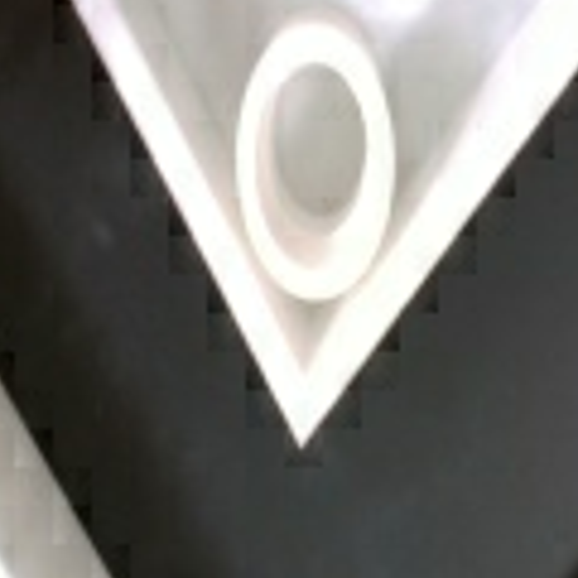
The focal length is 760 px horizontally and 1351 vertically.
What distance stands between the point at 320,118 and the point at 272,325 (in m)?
0.04

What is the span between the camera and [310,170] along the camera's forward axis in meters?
0.18

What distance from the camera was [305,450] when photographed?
7.69 inches

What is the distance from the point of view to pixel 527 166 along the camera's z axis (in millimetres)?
180

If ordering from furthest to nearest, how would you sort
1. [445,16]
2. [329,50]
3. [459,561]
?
[459,561] → [445,16] → [329,50]

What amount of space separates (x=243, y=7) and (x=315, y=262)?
0.04m

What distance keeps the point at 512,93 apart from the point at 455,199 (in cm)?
1.6

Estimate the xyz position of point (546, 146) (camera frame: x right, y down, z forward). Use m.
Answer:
(0.062, -0.019, 0.180)

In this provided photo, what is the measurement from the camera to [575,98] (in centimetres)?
17.7

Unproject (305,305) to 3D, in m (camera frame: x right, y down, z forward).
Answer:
(0.004, 0.002, 0.165)

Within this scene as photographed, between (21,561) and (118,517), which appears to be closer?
(21,561)

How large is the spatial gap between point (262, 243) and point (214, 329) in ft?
0.13

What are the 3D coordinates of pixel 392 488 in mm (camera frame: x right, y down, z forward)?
(27, 29, 195)

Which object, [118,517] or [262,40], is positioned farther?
[118,517]

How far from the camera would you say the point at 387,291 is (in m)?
0.15

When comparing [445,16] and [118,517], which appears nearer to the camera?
[445,16]

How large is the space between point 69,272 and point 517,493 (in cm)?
11.7

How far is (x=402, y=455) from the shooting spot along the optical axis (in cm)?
19.4

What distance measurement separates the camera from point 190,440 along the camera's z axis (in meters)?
0.20

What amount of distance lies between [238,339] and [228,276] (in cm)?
4.2

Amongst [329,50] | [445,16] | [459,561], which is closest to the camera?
[329,50]

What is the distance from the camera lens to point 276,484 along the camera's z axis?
19.7 centimetres

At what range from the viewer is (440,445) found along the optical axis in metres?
0.19
